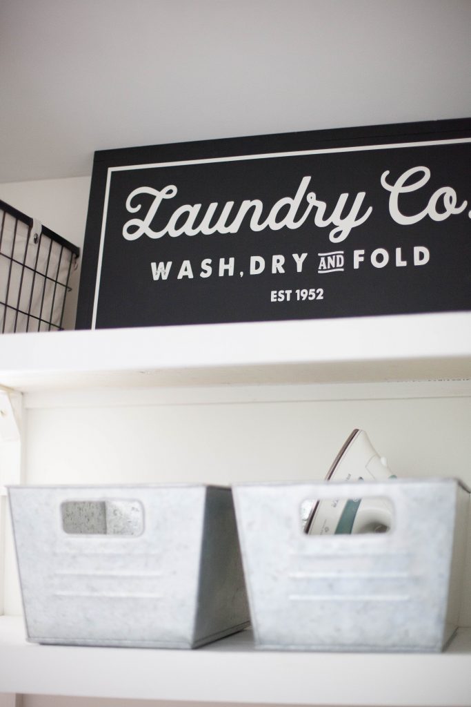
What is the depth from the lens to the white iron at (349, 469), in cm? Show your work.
Edge pixels: (355, 428), (355, 534)
True span across the view ≈ 13.5 cm
Apparent span = 534 - 428 = 106 px
Focal length ≈ 730 px
Distance = focal length · true span / apparent span = 730 · 13.5 / 106 = 93.0 cm
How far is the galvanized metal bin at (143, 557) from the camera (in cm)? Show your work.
Edge pixels: (16, 564), (243, 564)
True span across the view ≈ 25.8 cm
Apparent span = 243 - 16 = 227 px
Distance = focal length · true span / apparent span = 730 · 25.8 / 227 = 83.0 cm
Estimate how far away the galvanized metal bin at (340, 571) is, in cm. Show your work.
Edge pixels: (242, 563), (464, 563)
True span across the view ≈ 23.4 cm
Apparent span = 464 - 242 = 222 px
Distance = focal length · true span / apparent span = 730 · 23.4 / 222 = 76.9 cm
